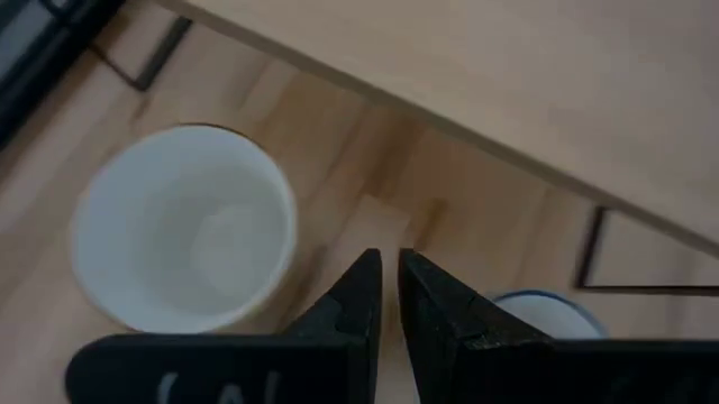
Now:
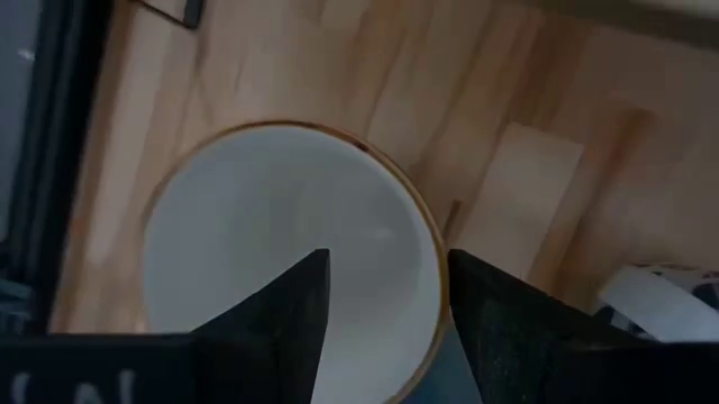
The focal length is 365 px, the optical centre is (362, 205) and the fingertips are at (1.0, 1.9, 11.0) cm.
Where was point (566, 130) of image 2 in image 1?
[400, 205]
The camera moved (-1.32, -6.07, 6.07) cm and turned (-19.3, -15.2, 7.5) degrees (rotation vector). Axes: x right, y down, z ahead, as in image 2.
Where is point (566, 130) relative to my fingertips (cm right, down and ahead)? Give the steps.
Match in image 1: (400, 205)
Lens distortion: small
Corrected for the turn = (400, 205) rotated by (19.3, 15.2, -7.5) degrees = (501, 59)
Disparity in y = 59 - 130 = -71 px
Pixels from centre = 59 - 205 = -146 px
Depth = (focal length * move down - pixels from centre * move ahead) / disparity = (365 * (-6.07) - (-146) * 6.07) / (-71) = (-2215.55 - (-886.22)) / (-71) = -1329.33 / (-71) = 18.7 cm
Right of the camera ≈ 10.6 cm
Down from the camera ≈ -3.9 cm
From the fingertips = (right, down, depth) - fingertips = (10.6, -3.9, 18.7) - (1.0, 1.9, 11.0) = (9.6, -5.8, 7.7) cm
Between the fingers? no
